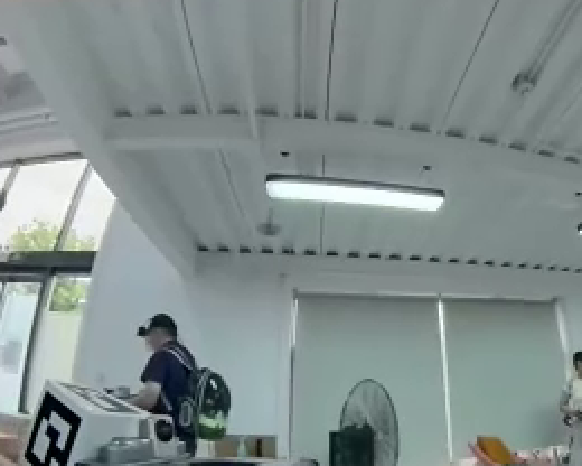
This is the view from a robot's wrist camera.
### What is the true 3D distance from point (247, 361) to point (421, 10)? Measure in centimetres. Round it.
332cm or so.

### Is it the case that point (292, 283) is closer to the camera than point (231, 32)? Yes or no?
no

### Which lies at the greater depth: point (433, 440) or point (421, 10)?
It would be point (433, 440).

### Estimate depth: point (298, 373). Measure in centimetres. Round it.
I'd estimate 349cm.

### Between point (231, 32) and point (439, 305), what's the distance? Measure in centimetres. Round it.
roughly 339cm

